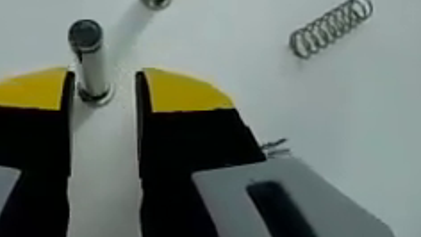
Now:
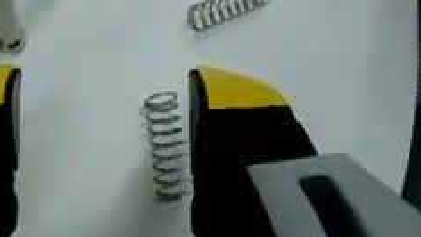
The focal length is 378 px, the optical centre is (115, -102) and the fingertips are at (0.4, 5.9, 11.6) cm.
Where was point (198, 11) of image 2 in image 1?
[301, 36]
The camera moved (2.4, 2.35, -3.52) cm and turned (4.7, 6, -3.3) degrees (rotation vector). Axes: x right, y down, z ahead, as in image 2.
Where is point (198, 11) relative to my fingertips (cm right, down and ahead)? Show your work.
In image 1: (301, 36)
Lens distortion: too large to triangulate
Estimated depth ≈ 20.0 cm
Right of the camera ≈ 4.6 cm
Down from the camera ≈ 6.3 cm
Offset = (right, down, depth) − fingertips = (4.6, 6.3, 20.0) − (0.4, 5.9, 11.6) = (4.2, 0.4, 8.4) cm
Would the fingertips close on that exact spot? no
